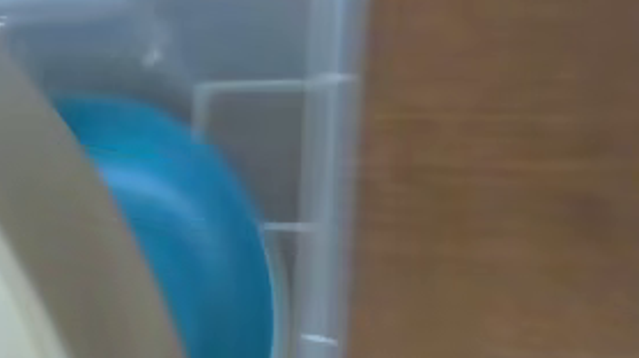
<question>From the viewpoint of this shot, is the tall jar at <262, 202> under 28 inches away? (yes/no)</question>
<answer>Can't see any tall jar.</answer>
<question>Give a pixel on any container, and its distance along the optical axis in inches.</question>
<answer><318, 125>, 14.7 inches</answer>
<question>Along the viewing direction, how far away is the surface at <486, 125>? Report lengths in inches.</question>
<answer>Approx. 14.5 inches.</answer>
